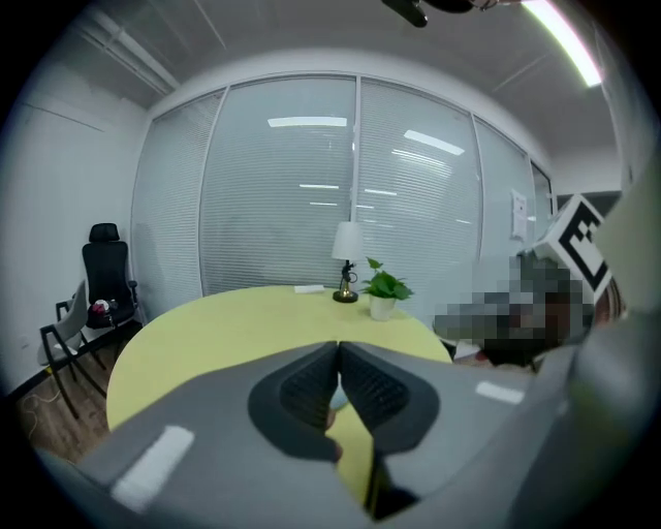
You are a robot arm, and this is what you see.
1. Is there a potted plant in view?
Yes, there is.
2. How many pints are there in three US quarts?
There are six pints in three US quarts.
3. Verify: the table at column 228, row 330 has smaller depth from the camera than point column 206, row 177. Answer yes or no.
yes
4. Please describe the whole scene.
A gripper with dark, ridged jaws reaches over a yellow-green table in an office-like room. A small lamp and a leafy plant in a white pot stand on the table, with glass panels and blinds behind them. Two chairs are off to the left, and part of the right side is blurred out with pixelation.
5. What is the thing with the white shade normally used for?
Giving light.
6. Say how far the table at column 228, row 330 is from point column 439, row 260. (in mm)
around 1272 mm
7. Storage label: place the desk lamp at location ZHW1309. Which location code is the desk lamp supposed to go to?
The desk lamp should go to location ZHW1309.
